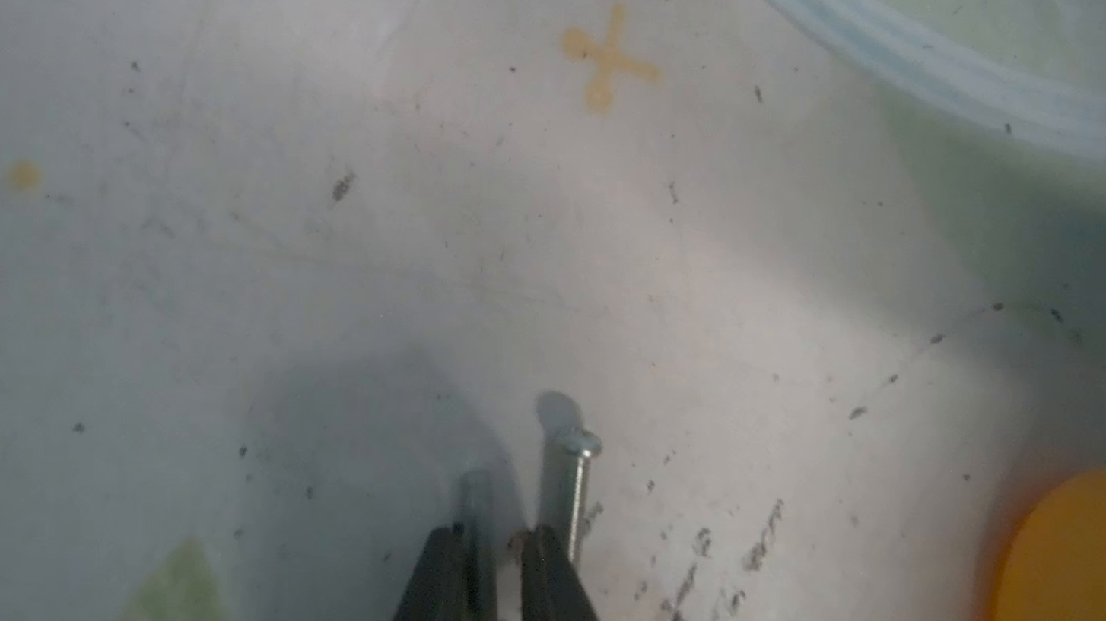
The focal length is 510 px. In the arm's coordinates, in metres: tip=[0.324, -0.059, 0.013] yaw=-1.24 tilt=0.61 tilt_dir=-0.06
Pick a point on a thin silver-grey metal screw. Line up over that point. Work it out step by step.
Thin silver-grey metal screw: at (576, 444)
Where the gripper would land: (487, 524)
Offset right in the image ≈ 0.019 m
Offset up in the image ≈ 0.012 m
Image right, in the arm's axes = (cos(yaw), sin(yaw)) = (cos(-1.24), sin(-1.24)) = (0.325, -0.946)
Image up, in the arm's axes = (-sin(yaw), cos(yaw)) = (0.946, 0.325)
Move = offset right × image right + offset up × image up = 0.019 × (0.325, -0.946) + 0.012 × (0.946, 0.325) = (0.018, -0.014) m
New position = tip + move = (0.324, -0.059) + (0.018, -0.014) = (0.342, -0.073) m
Length of the move = √(0.018² + (-0.014)²) = 0.023 m
Lined up already (within 0.02 m)? 0.023 ≥ 0.02, so no
